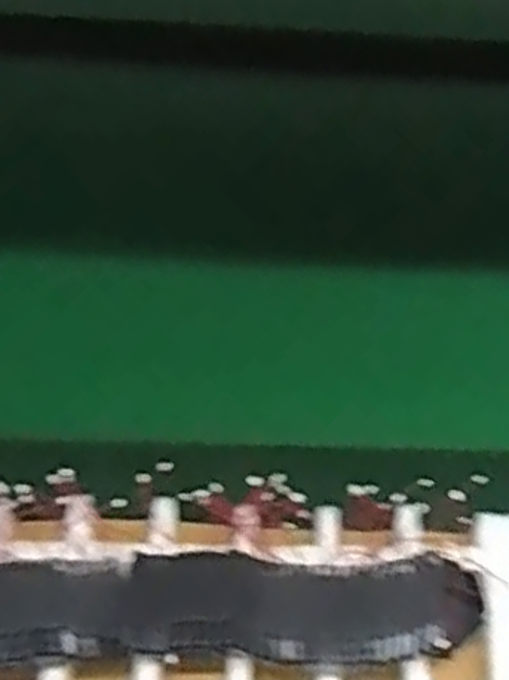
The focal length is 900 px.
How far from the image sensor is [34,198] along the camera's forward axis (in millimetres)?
713

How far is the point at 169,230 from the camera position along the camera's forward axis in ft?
2.49

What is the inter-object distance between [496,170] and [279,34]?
20.1 centimetres

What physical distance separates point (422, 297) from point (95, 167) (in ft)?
1.06

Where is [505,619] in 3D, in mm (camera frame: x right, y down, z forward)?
(100, 111, 363)

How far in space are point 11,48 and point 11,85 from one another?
0.090ft

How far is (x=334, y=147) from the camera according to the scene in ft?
2.36

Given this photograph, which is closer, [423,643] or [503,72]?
[423,643]

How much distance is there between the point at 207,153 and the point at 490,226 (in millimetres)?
238

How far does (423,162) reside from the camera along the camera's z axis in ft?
2.34

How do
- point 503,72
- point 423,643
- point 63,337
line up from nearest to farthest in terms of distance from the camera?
point 423,643 < point 63,337 < point 503,72

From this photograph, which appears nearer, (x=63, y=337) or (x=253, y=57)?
(x=63, y=337)

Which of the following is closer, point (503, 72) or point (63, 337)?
point (63, 337)

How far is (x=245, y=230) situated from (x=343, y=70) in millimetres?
164

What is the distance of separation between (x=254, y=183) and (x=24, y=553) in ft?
1.42

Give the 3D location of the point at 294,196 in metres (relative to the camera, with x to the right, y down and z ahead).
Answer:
(0.034, -0.121, 0.748)

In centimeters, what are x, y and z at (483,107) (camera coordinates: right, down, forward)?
(17.6, -17.9, 67.3)

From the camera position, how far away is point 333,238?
76.3 cm

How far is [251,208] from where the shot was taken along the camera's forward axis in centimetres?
75.4

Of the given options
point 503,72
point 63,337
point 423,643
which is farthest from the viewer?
point 503,72

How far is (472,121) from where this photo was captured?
2.238ft

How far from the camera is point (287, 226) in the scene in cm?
76.3

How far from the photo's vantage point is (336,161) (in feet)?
2.38
